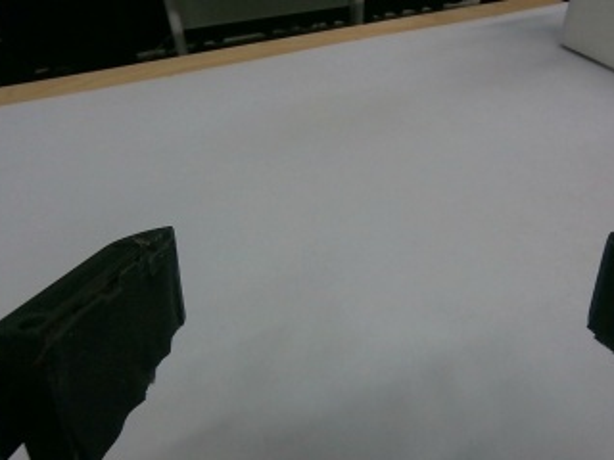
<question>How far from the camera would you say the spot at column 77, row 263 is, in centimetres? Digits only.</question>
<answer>22.9</answer>
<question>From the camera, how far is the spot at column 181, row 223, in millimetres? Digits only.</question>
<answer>249</answer>
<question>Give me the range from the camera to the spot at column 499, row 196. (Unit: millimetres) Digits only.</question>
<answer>251</answer>
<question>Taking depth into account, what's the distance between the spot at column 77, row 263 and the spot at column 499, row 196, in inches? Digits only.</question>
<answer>9.6</answer>
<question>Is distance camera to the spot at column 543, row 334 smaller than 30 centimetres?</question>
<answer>Yes.</answer>
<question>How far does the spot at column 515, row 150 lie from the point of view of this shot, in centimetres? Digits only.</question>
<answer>28.7</answer>
